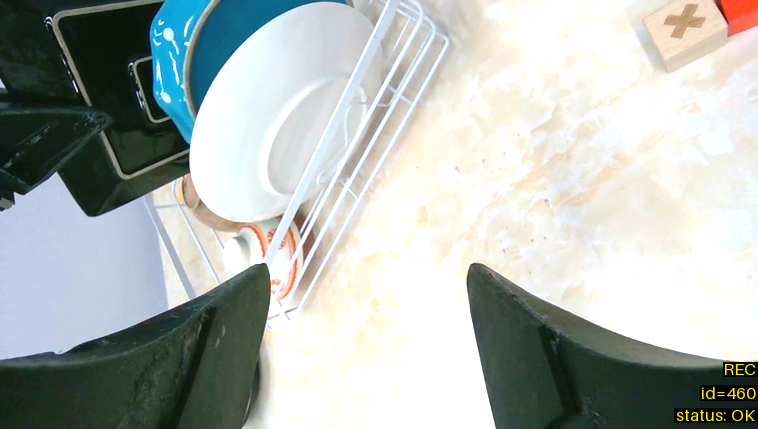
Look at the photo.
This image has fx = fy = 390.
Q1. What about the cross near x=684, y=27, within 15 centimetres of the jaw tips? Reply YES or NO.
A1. NO.

